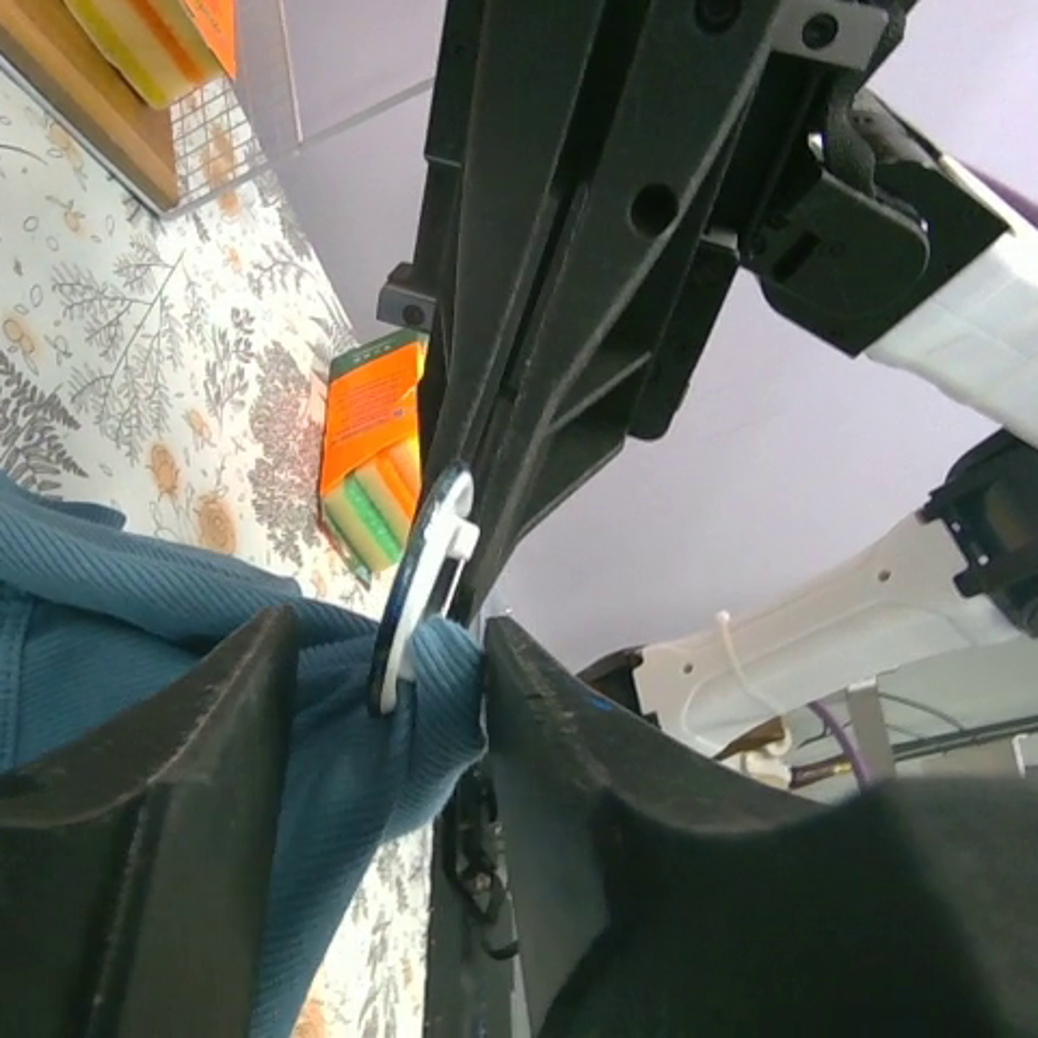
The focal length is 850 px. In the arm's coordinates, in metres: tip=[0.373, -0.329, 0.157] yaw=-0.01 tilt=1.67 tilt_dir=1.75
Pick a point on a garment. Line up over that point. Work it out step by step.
Garment: at (52, 617)
Going straight down, the gripper lands at: (386, 629)
Offset right in the picture ≈ -0.016 m
Offset up in the picture ≈ 0.018 m
Picture right, in the arm's axes = (cos(yaw), sin(yaw)) = (cos(-0.01), sin(-0.01)) = (1.000, -0.010)
Picture up, in the arm's axes = (-sin(yaw), cos(yaw)) = (0.010, 1.000)
Move = offset right × picture right + offset up × picture up = -0.016 × (1.000, -0.010) + 0.018 × (0.010, 1.000) = (-0.016, 0.018) m
Goal = tip + move = (0.373, -0.329) + (-0.016, 0.018) = (0.357, -0.311) m
Distance to move = √((-0.016)² + 0.018²) = 0.024 m
Already lined up (within 0.02 m)? 0.024 ≥ 0.02, so no
